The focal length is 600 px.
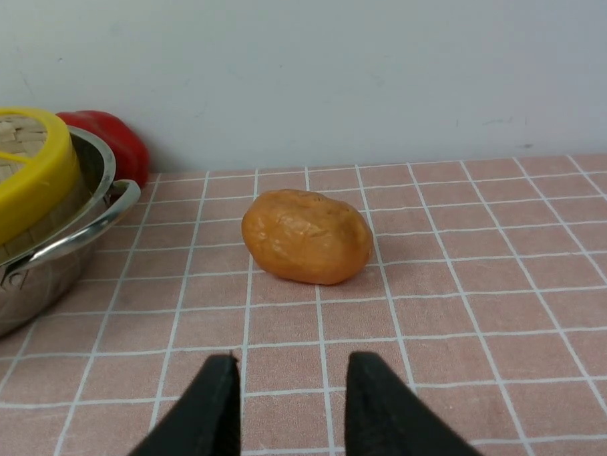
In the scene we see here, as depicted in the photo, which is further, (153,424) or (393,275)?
(393,275)

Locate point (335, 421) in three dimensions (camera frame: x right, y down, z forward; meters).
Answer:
(0.017, 0.101, 0.315)

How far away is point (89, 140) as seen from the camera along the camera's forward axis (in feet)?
1.500

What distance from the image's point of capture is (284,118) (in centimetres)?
55.9

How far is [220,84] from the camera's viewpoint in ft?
1.773

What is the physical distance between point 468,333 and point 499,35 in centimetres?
27.4

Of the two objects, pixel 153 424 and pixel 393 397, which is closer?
pixel 393 397

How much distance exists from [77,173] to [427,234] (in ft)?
0.851

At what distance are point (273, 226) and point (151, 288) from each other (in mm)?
104

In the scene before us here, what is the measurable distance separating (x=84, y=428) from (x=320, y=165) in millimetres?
341

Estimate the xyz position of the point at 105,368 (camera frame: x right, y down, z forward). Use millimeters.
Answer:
(-120, 85, 360)

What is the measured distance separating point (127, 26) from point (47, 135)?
0.477 feet

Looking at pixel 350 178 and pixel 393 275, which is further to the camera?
pixel 350 178

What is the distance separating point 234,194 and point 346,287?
0.567ft

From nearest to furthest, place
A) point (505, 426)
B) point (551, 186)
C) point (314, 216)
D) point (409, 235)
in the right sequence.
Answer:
point (505, 426) < point (314, 216) < point (409, 235) < point (551, 186)

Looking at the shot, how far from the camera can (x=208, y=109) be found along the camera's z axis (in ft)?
1.818

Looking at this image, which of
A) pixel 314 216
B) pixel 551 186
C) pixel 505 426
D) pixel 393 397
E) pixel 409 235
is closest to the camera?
pixel 393 397

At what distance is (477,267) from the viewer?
0.425 meters

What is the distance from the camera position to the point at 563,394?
1.059 feet

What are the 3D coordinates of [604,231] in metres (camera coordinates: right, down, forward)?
(0.218, 0.002, 0.454)

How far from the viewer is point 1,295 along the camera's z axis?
0.360m

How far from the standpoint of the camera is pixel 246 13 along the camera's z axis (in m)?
0.505

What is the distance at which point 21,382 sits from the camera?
0.353 m
